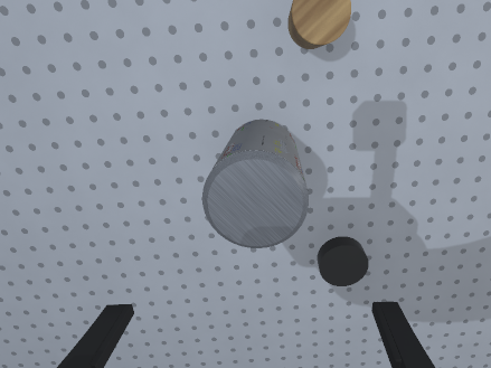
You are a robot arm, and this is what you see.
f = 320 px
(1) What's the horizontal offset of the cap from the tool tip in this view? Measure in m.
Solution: 0.075 m right
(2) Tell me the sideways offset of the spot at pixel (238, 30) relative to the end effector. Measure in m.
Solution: 0.024 m left
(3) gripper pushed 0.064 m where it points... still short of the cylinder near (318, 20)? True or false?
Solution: true
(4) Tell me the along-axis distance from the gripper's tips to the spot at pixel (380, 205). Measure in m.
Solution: 0.213 m
